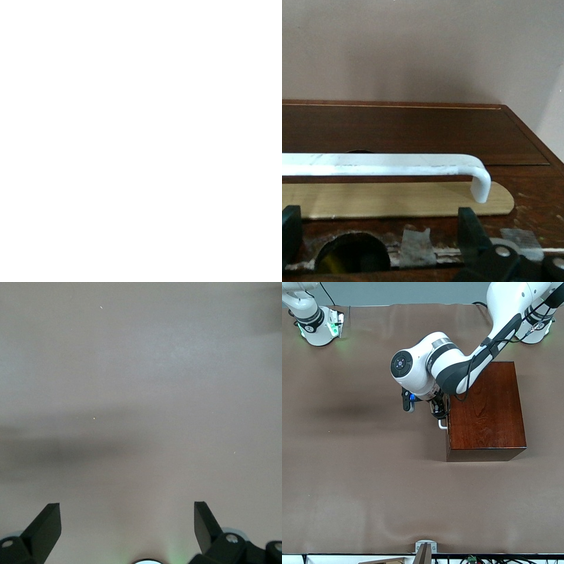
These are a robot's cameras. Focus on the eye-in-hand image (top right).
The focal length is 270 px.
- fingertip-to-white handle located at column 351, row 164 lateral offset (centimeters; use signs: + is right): -1.6
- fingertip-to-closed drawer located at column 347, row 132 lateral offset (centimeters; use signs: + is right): -3.7
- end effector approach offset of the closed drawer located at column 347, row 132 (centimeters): 9.0
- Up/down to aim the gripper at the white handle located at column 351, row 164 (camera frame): up
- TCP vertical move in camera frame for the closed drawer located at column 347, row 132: up
